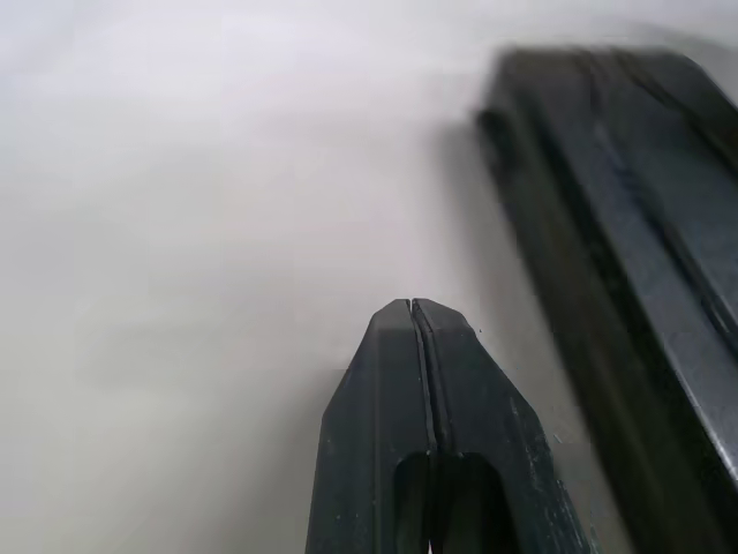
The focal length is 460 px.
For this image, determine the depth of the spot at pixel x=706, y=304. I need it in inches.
Approx. 3.5 inches
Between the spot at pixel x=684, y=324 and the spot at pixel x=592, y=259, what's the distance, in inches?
Approx. 0.8 inches
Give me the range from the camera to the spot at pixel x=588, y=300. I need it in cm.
Approx. 9.7 centimetres
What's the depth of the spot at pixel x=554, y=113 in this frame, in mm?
Approx. 125 millimetres
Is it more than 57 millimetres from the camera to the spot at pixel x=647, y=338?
Yes
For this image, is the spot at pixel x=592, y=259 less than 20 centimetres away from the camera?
Yes
